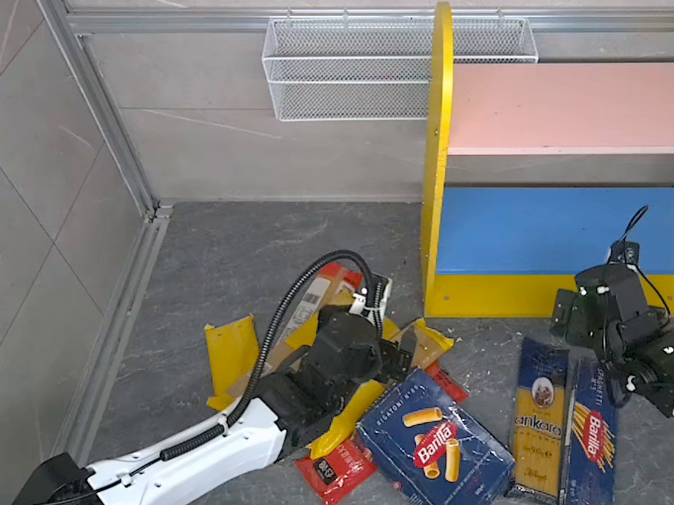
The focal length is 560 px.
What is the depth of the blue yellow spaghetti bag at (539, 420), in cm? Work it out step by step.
True size ≈ 26.7 cm
Edge pixels: (536, 500), (542, 341)
Size in the image = √((542 - 536)² + (500 - 341)²) = 159 px
Distance = focal length · true size / size in the image = 560 · 26.7 / 159 = 94.0 cm
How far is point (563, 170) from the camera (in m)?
1.211
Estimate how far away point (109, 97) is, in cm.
105.8
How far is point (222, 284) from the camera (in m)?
1.092
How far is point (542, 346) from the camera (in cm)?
99.4
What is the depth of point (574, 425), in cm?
87.7
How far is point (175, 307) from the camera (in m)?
1.059
